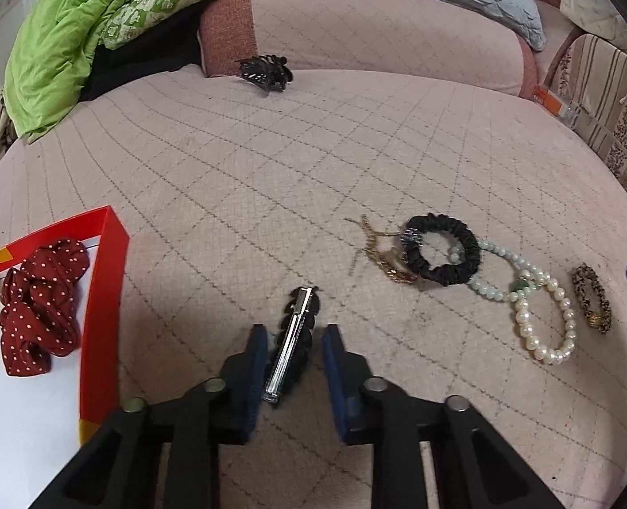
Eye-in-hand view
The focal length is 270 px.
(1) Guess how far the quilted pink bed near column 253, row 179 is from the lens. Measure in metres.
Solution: roughly 0.191 metres
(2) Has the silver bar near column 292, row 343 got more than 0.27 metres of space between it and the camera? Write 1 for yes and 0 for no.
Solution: 0
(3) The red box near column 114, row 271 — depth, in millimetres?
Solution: roughly 126 millimetres
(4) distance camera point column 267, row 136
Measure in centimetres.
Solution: roughly 22.7 centimetres
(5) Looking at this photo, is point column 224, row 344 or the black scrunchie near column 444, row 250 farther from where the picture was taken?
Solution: the black scrunchie near column 444, row 250
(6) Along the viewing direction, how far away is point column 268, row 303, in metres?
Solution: roughly 0.136 metres
